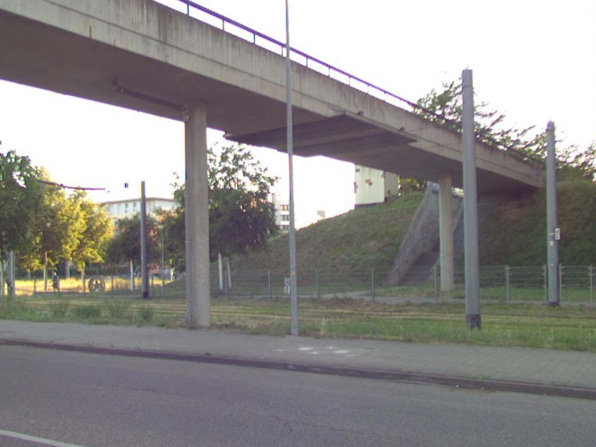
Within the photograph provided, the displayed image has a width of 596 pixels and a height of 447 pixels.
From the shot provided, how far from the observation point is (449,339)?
1333cm

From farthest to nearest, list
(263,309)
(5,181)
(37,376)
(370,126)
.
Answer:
(263,309) > (5,181) > (370,126) > (37,376)

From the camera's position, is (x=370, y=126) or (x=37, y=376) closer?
(x=37, y=376)

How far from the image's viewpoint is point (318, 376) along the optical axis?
998 cm

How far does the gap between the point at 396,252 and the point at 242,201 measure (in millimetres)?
12064

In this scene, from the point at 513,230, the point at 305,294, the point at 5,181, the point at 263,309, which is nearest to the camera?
the point at 5,181

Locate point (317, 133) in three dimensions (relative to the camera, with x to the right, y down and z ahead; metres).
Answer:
(0.60, -2.88, 21.85)

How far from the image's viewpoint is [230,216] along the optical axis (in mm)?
32983

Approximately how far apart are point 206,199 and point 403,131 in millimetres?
9056

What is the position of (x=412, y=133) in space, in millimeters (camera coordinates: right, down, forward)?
(4225, -3271, 25381)

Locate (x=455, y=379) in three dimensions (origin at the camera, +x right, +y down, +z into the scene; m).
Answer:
(2.17, 2.13, 9.28)

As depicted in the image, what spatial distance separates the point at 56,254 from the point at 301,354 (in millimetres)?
45669

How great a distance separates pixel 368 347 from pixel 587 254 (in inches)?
975

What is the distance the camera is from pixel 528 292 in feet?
93.6

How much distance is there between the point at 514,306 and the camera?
2347cm

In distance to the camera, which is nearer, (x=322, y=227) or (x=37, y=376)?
(x=37, y=376)

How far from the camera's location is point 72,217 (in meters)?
51.9

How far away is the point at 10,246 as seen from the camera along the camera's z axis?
23.9m

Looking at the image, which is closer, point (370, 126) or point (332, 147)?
point (370, 126)

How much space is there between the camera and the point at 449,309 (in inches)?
954

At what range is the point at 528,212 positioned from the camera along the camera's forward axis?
3905cm

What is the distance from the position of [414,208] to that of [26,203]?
2757cm

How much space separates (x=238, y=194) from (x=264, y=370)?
2310 centimetres
